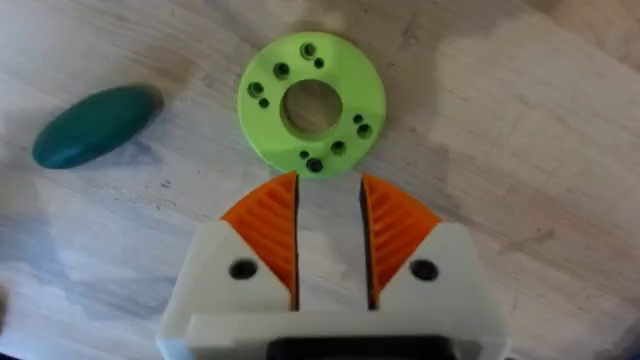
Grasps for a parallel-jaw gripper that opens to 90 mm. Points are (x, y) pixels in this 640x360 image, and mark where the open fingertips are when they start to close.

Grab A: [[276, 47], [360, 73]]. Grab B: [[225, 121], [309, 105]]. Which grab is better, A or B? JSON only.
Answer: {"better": "B", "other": "too_narrow"}

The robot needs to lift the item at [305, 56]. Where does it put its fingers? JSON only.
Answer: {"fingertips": [[225, 82], [308, 103]]}

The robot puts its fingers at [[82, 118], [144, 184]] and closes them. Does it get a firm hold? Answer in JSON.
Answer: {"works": false, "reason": "finger_hits_object"}

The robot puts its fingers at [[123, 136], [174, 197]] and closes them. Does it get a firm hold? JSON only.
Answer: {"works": false, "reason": "finger_hits_object"}

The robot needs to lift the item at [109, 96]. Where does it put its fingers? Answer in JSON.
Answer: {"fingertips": [[71, 85], [129, 160]]}

